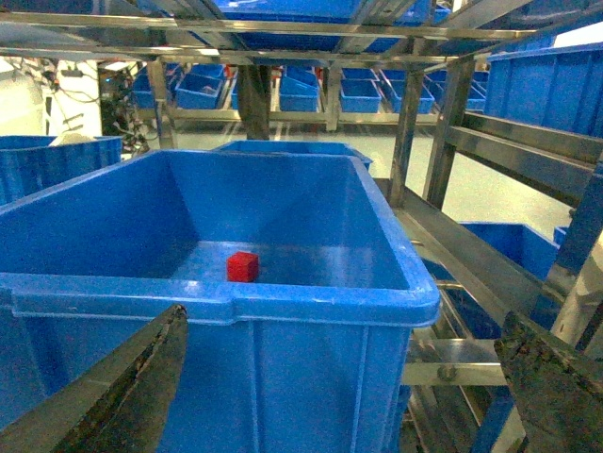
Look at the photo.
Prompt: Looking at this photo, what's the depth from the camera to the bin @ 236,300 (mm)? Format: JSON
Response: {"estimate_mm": 207}

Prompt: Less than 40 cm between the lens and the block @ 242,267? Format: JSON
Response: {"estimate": false}

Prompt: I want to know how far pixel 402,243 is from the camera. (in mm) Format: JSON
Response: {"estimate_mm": 287}

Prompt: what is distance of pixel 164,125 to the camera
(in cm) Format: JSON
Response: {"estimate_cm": 100.8}

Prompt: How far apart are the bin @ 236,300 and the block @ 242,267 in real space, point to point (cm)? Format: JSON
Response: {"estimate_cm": 34.6}

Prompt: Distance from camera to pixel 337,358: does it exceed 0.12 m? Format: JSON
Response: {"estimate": true}

